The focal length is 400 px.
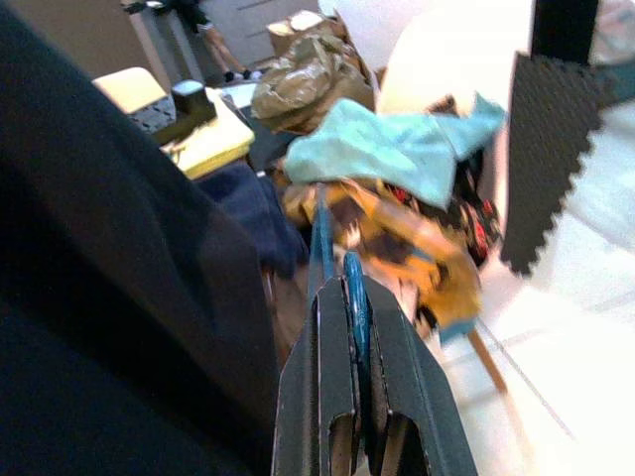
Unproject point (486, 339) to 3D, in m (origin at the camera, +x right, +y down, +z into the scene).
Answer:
(0.394, 0.250, 0.924)

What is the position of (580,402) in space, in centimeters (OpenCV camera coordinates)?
(52.4, 33.8, 78.8)

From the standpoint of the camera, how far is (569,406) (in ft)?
2.581

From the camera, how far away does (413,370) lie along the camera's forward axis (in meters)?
0.072

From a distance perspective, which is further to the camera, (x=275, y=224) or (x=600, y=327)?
(x=600, y=327)

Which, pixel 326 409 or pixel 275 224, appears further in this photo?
pixel 275 224

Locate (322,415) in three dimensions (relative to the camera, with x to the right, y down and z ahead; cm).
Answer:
(0.1, 3.0, 6.4)

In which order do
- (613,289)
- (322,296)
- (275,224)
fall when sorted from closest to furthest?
(322,296) → (275,224) → (613,289)

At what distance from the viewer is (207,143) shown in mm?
504

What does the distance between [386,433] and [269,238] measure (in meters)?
0.266

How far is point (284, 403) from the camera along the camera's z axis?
0.233ft

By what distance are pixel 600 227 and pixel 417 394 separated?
1274 millimetres

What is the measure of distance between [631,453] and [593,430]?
5.7 cm

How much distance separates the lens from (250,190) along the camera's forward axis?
15.11 inches

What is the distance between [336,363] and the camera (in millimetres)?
72

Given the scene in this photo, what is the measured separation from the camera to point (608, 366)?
2.705 ft

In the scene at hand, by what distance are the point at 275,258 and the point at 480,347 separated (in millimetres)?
740

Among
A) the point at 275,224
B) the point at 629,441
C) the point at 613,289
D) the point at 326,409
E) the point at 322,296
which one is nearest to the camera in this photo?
the point at 326,409

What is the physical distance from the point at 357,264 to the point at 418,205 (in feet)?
1.214

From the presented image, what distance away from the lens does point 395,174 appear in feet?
1.499

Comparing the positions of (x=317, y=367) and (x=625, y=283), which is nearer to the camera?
(x=317, y=367)

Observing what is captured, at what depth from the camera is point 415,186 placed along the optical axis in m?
0.457

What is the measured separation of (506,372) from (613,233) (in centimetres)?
52.7
